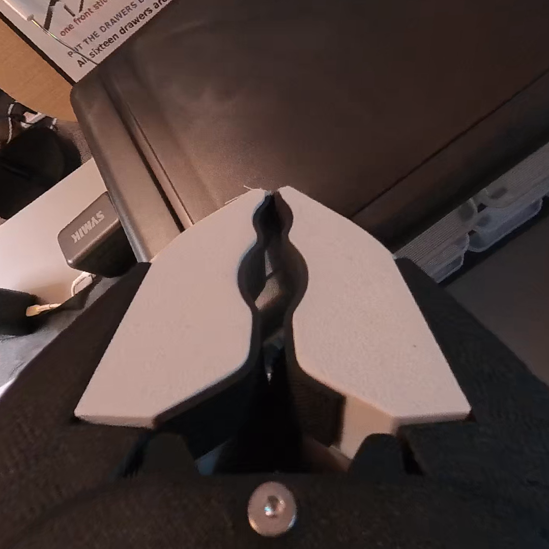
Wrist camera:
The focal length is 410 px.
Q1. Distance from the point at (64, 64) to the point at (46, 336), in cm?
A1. 31.0 centimeters

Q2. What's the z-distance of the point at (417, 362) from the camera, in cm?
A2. The point at (417, 362) sits about 7.4 centimeters away.

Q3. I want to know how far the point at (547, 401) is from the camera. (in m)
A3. Looks like 0.068 meters.

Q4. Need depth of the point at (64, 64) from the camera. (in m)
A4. 0.239 meters or so.

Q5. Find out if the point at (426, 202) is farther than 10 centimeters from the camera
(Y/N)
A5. Y

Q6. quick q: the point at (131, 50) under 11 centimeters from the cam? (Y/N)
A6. N

